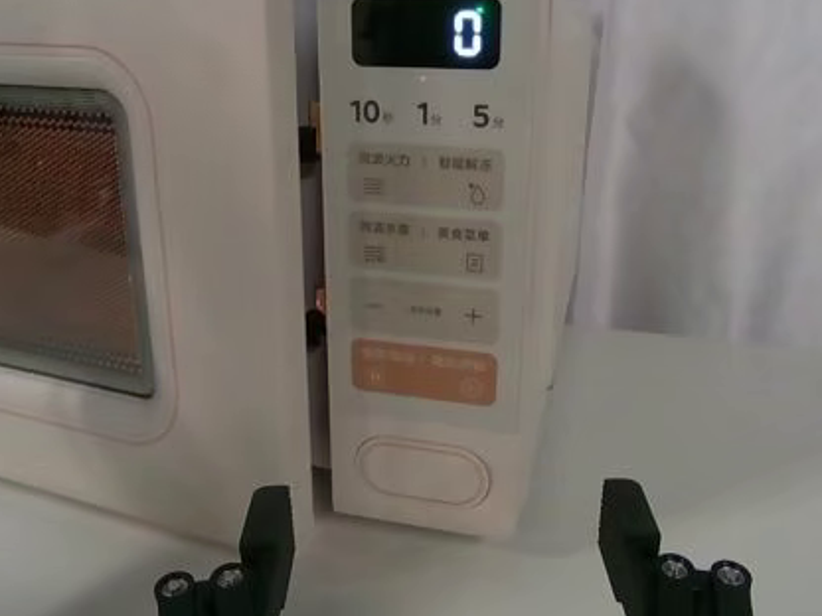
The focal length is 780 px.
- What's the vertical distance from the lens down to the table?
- Approximately 0.241 m
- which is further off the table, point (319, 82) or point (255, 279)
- Point (319, 82)
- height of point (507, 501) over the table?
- Approximately 0.033 m
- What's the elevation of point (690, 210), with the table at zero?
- Approximately 0.067 m
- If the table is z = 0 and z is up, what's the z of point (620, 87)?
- Approximately 0.160 m
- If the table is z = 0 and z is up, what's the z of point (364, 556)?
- Approximately 0.000 m
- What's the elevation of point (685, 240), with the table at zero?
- Approximately 0.042 m
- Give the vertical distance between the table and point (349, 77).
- Approximately 0.205 m
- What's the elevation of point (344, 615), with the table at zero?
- Approximately 0.000 m
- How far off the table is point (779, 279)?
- Approximately 0.018 m
